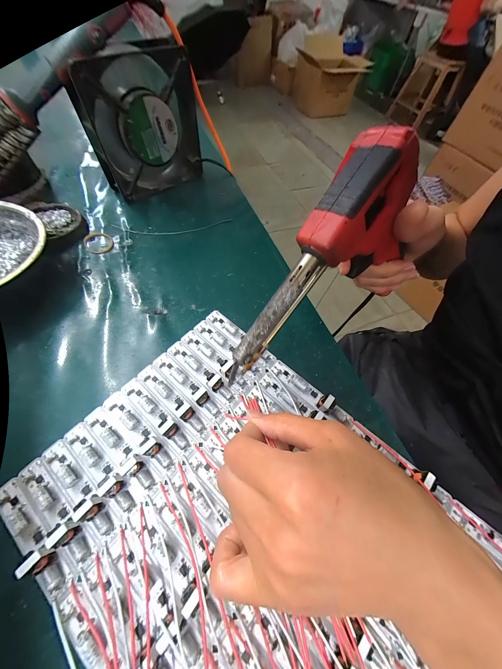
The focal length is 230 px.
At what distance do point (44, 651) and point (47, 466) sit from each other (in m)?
0.087

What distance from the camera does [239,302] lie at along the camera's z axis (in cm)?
23.2

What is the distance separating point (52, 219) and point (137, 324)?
187mm

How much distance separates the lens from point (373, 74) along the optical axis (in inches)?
66.59

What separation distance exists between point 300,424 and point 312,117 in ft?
7.584

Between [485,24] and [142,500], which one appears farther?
[485,24]

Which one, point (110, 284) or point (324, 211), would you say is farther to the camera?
point (110, 284)

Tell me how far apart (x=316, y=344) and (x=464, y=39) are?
8.124 feet

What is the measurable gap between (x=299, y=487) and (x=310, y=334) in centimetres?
14.5

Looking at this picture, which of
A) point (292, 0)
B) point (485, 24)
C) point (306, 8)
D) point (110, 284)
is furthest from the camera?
point (485, 24)

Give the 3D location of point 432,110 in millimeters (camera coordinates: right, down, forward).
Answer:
(1357, -1682, 1735)

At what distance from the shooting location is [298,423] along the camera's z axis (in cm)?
13.6

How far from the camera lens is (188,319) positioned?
217 millimetres

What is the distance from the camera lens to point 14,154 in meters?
0.237

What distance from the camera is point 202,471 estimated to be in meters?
0.157

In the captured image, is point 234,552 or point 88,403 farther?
point 88,403

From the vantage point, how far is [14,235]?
9.49 inches

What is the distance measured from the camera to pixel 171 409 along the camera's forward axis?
0.577 ft

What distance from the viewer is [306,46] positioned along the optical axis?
1369 mm

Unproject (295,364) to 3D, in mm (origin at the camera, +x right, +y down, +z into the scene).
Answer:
(39, 26, 201)

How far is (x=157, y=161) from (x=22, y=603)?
0.399 meters

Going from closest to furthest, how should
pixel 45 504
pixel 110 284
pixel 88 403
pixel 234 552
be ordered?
pixel 234 552, pixel 45 504, pixel 88 403, pixel 110 284

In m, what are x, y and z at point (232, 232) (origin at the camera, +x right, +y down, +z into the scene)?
(-0.022, -0.126, 0.284)
